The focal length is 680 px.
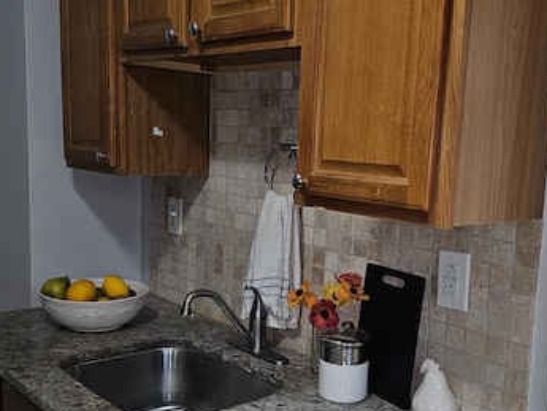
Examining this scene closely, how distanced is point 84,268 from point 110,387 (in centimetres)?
64

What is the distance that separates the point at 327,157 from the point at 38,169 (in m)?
1.35

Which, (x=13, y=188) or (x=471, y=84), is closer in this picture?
(x=471, y=84)

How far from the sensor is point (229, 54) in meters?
1.60

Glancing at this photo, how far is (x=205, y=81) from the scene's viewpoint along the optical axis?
7.10 feet

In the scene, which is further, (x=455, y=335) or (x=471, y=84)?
(x=455, y=335)

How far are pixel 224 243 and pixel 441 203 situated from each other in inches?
46.2

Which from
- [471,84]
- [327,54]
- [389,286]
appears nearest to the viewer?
[471,84]

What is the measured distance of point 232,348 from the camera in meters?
1.91

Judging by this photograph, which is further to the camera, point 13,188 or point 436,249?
point 13,188

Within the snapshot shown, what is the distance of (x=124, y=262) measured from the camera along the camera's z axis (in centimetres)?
255

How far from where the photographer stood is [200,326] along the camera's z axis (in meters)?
2.15

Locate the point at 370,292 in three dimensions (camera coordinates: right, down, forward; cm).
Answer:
(23, 21, 158)

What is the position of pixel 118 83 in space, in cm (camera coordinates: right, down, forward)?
(-44, -34, 200)

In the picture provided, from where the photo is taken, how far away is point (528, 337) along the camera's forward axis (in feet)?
4.14

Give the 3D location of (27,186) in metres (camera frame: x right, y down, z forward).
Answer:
(-0.80, -0.06, 2.30)

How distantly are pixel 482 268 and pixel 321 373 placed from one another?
45cm

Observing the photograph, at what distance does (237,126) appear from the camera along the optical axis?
2.07 metres

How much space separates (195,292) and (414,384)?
710mm

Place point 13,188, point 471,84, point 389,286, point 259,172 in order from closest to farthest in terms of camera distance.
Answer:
point 471,84 < point 389,286 < point 259,172 < point 13,188

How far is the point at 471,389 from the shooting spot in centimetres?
137

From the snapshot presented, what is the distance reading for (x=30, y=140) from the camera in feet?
7.49

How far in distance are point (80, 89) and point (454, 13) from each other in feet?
4.63
